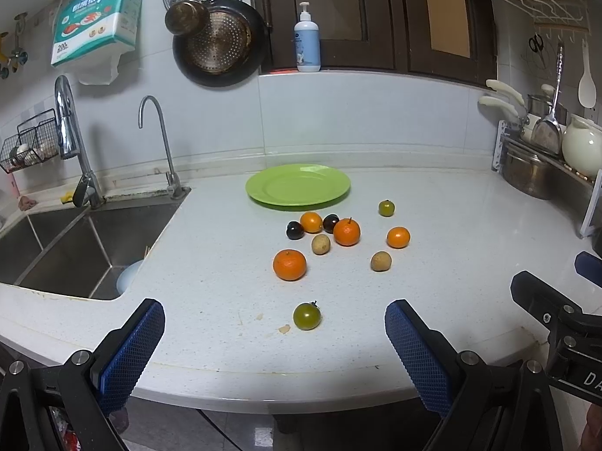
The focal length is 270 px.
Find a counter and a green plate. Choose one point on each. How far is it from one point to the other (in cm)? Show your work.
Counter: at (453, 200), depth ≈ 48.8 cm
Green plate: at (298, 184), depth ≈ 58.4 cm
Offset across the image ≈ 33.5 cm
Depth offset = 58.4 − 48.8 = 9.6 cm
Distance = √(offset across the image² + depth offset²) = √(33.5² + 9.6²) = 34.8 cm
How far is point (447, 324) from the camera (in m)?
0.243
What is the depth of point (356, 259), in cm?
36.0
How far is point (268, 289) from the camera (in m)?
0.326
